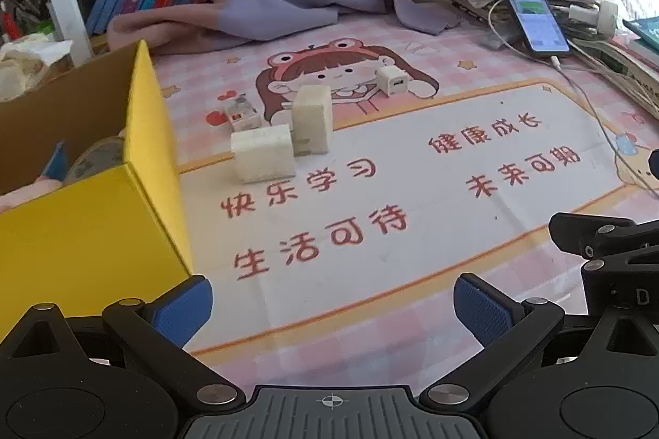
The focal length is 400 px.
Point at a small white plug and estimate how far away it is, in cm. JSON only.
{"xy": [392, 81], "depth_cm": 42.5}
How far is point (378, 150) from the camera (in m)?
0.367
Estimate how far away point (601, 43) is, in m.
0.461
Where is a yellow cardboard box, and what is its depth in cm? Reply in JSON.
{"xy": [68, 241], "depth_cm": 19.2}
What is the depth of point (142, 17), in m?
0.536
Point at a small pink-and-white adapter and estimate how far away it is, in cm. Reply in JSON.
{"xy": [241, 115], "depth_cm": 40.3}
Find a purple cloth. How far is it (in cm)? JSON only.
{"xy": [279, 13], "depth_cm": 56.8}
